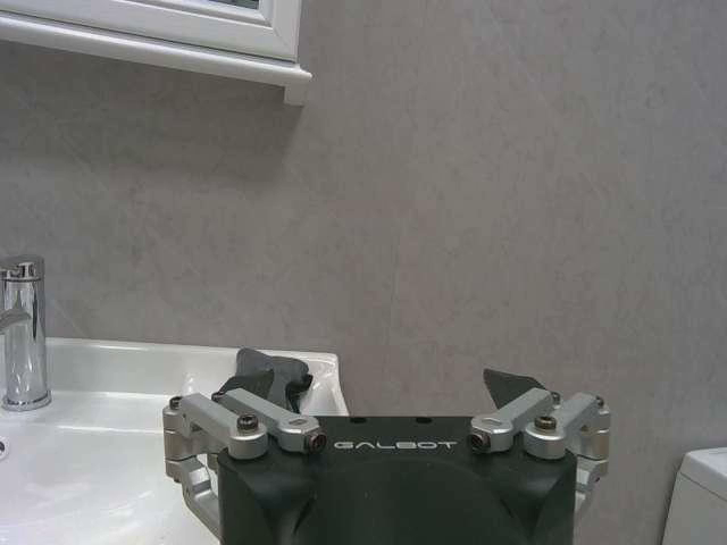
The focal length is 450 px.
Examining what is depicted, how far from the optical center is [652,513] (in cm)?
88.9

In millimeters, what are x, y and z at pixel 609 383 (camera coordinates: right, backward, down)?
(468, -819, 202)

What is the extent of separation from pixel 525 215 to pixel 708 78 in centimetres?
39.1

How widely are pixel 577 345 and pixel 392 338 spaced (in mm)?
346

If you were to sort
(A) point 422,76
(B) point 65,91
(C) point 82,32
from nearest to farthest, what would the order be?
1. (C) point 82,32
2. (B) point 65,91
3. (A) point 422,76

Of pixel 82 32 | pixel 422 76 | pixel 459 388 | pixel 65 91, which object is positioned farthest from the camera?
pixel 459 388

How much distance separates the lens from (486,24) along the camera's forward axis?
26.38 inches

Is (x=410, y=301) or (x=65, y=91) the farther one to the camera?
(x=410, y=301)

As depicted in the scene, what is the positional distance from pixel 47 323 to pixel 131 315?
110mm

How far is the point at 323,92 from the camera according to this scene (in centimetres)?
64.7

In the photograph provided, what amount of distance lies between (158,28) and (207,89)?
4.51 inches

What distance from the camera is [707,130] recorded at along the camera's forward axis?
0.763m

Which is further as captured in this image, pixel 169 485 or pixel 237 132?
pixel 237 132

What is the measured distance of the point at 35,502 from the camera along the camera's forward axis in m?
0.518

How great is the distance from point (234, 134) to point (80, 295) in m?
0.318

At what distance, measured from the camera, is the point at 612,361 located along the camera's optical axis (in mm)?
813

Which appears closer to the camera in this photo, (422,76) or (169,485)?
(169,485)

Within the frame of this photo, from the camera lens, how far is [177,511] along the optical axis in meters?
0.509

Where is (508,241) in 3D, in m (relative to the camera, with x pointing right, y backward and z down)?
(0.252, -0.743, -0.056)

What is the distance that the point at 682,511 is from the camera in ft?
2.793

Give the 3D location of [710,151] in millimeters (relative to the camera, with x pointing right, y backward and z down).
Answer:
(617, -771, -215)

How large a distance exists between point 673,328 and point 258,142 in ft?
2.646

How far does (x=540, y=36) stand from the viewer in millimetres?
688
